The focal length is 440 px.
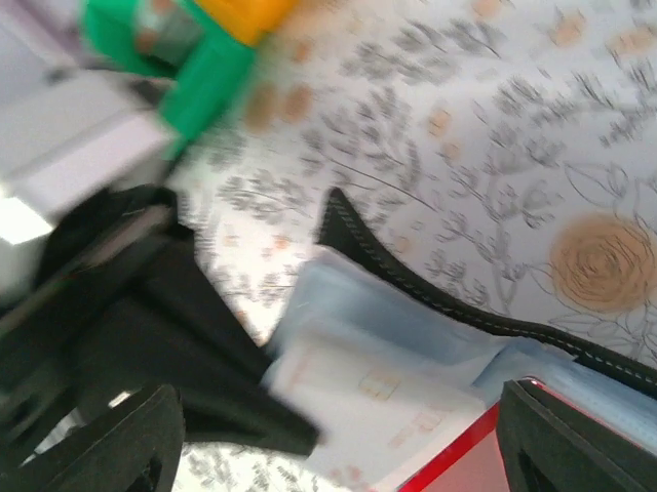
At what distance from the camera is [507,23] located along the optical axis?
0.701 feet

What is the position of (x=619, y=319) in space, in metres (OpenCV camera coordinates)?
(0.113, 0.028, 0.167)

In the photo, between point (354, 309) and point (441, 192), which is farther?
point (441, 192)

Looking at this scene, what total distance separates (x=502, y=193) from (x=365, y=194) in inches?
3.19

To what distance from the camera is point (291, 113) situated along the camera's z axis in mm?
315

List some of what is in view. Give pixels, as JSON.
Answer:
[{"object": "red card", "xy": [453, 463]}]

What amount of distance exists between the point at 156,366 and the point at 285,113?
23.1cm

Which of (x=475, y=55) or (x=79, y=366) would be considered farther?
(x=475, y=55)

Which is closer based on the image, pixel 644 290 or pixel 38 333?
pixel 38 333

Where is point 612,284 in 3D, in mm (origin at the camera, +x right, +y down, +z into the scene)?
(112, 15, 170)

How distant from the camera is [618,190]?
0.567 feet

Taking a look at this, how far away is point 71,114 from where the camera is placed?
93mm

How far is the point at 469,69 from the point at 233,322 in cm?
17.5

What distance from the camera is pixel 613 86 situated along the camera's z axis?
0.179 metres

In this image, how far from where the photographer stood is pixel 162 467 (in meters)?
0.088

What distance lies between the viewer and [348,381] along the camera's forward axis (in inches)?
5.22

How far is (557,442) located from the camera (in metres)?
0.072

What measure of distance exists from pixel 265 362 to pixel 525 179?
14.1 cm
